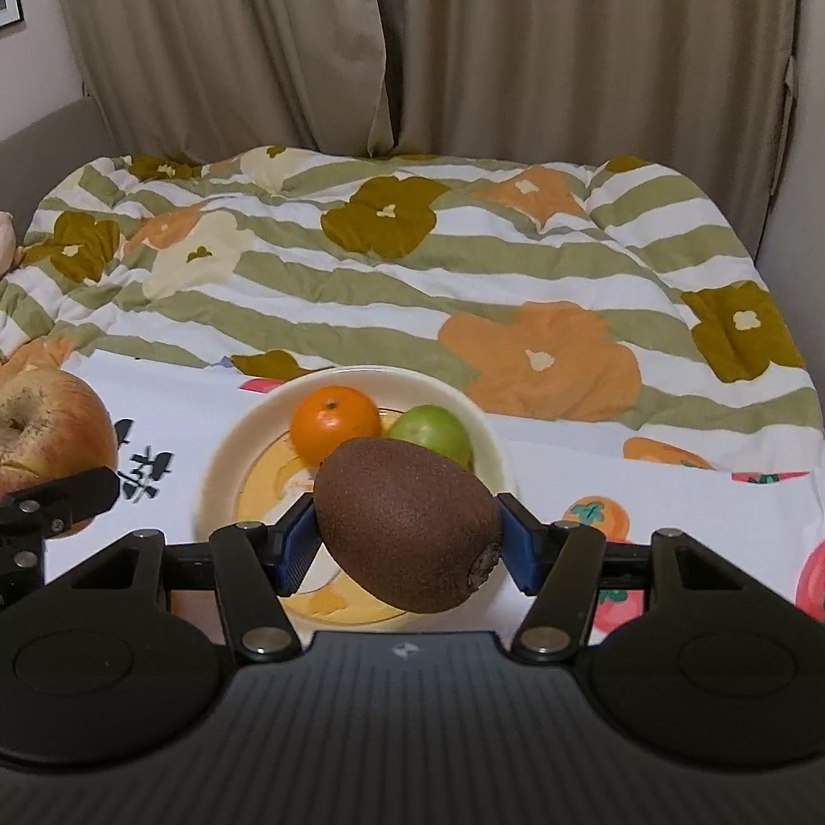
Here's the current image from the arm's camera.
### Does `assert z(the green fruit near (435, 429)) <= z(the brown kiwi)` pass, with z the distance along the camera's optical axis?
No.

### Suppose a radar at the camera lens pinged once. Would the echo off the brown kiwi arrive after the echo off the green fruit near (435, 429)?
No.

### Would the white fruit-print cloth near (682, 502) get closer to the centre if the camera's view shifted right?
Yes.

